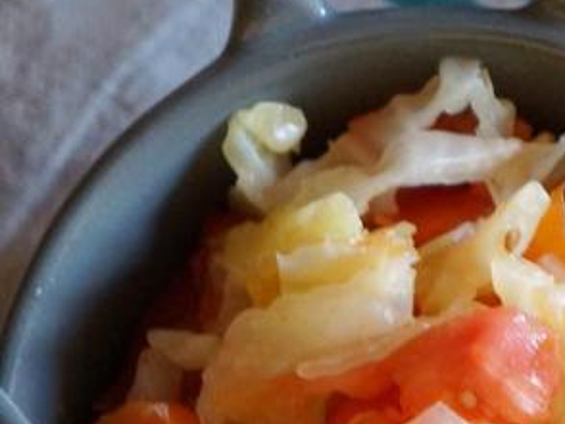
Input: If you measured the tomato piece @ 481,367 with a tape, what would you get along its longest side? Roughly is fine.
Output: Roughly 2 cm at its longest.
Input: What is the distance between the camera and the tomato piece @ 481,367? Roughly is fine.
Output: 33 cm or so.
